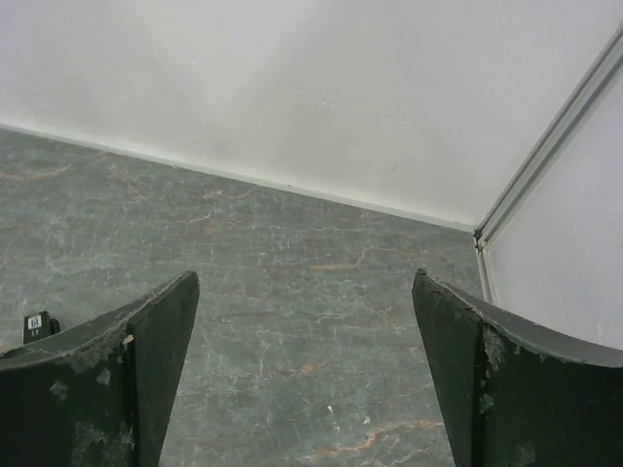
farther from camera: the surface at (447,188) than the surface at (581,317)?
Yes
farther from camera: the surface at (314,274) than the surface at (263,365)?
Yes
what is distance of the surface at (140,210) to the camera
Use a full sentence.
The camera sees the surface at (140,210) at a depth of 0.643 m.
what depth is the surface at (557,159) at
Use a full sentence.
The estimated depth of the surface at (557,159) from the camera is 0.588 m.
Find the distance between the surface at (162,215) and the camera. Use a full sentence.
The camera's distance to the surface at (162,215) comes out to 0.643 m.
